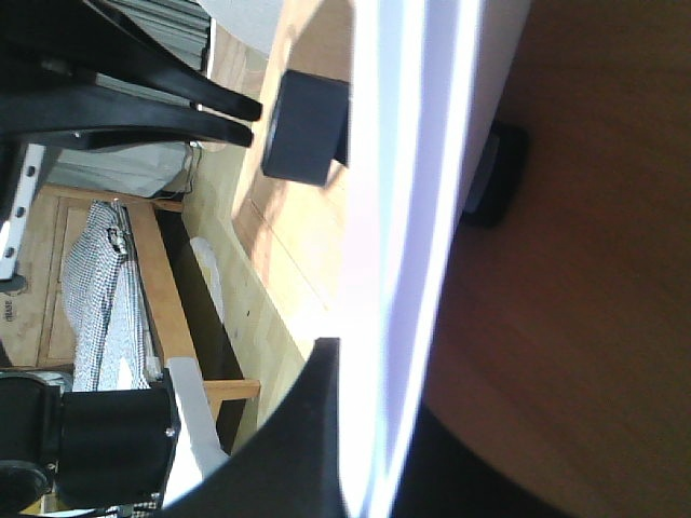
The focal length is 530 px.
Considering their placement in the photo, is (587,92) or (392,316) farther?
(587,92)

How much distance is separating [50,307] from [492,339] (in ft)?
9.048

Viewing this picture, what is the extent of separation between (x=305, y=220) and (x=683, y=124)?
0.224 m

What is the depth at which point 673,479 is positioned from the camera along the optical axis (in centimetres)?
13.3

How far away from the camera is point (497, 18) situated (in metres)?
0.105

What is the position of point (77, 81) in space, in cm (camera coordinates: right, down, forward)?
(-7.3, -4.3, 14.8)

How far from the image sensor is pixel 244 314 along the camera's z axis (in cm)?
197.3

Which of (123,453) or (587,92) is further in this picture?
(123,453)

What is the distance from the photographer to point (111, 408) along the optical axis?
1.426 ft

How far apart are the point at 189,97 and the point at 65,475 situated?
1.235 feet

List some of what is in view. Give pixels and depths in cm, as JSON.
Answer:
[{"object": "paper", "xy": [416, 216], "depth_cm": 6.4}]

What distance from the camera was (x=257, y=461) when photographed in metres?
0.071

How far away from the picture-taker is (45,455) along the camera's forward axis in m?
0.395

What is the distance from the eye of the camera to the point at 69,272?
8.078ft

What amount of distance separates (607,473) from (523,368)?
0.127 feet

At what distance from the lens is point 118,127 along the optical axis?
0.151 metres

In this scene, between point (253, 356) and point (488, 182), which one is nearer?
point (488, 182)

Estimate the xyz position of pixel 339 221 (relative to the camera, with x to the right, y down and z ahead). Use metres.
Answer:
(-0.003, -0.010, 0.291)
